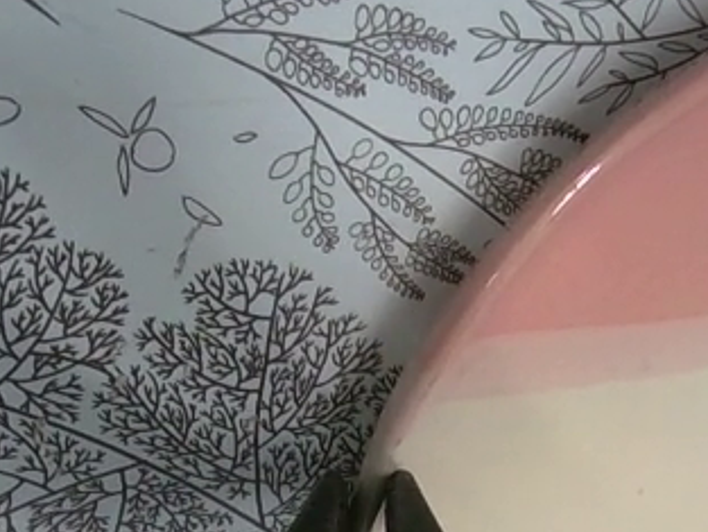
Operator: Please verify whether the lens is less than 8.8 cm from the spot at (87,329). Answer yes or no.
Robot: No.
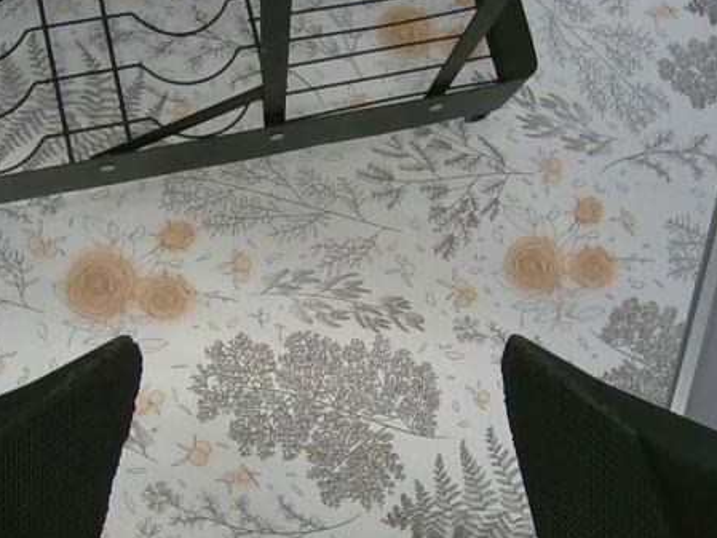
Operator: Please verify whether the lens is less than 17 cm from the spot at (275,51). Answer yes or no.
Robot: No.
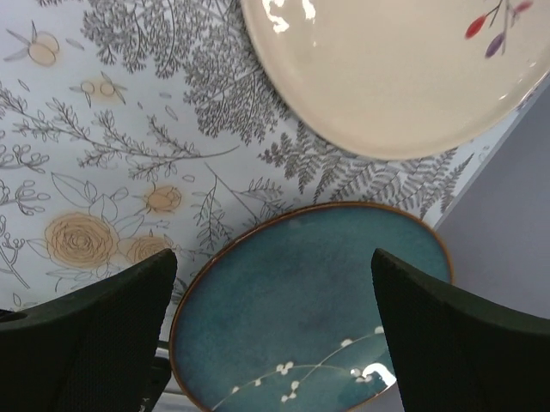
Operator: Please verify whether the lens is less than 9.5 cm from the spot at (139,224). Answer yes or no.
Robot: No.
